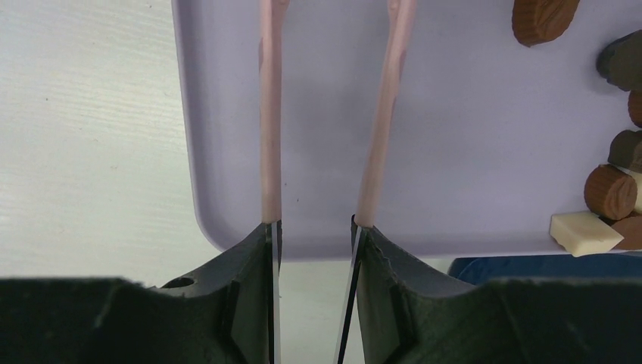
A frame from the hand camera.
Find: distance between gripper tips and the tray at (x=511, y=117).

The tray at (x=511, y=117) is 12.7 cm away.

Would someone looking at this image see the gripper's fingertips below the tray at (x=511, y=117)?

Yes.

